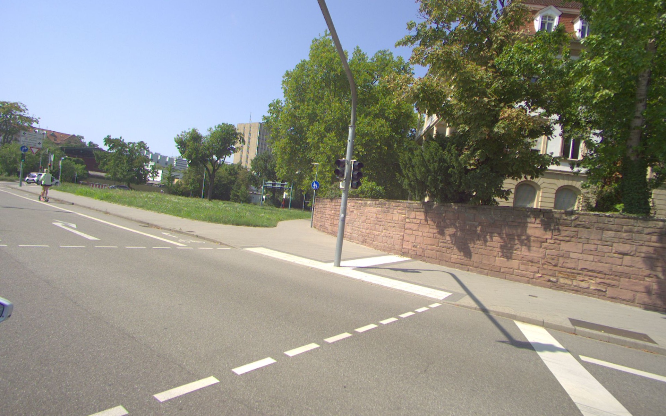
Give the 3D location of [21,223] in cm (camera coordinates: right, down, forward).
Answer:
(-976, 17, 1066)

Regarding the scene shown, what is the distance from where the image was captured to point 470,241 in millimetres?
12206

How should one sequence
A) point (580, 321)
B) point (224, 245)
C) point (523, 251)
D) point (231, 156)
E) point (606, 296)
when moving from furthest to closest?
1. point (231, 156)
2. point (224, 245)
3. point (523, 251)
4. point (606, 296)
5. point (580, 321)

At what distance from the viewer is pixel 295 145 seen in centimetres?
3353

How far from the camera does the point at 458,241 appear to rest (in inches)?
496

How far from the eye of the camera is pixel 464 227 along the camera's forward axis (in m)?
12.4

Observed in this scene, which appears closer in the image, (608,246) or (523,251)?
(608,246)

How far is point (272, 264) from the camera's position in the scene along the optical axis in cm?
950

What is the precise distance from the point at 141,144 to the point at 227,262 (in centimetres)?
8157

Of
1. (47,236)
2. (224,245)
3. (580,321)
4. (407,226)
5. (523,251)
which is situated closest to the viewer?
(580,321)

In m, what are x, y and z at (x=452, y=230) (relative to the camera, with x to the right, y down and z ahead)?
(4.42, 0.45, 12.79)

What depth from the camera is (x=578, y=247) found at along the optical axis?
32.7 feet

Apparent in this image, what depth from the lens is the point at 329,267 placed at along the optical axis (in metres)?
10.2

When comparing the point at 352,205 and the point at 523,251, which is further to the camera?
the point at 352,205

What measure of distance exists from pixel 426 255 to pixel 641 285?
638cm

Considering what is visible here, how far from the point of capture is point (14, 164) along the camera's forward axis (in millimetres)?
64157

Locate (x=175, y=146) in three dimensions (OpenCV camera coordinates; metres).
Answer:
(-21.42, -9.25, 46.13)

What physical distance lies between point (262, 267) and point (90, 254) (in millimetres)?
3768

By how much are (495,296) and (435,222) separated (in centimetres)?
524

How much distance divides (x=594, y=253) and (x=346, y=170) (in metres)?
7.44

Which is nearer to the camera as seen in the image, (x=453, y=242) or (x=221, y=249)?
(x=221, y=249)

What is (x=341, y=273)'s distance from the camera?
9.52 metres

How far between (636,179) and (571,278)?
3204 mm
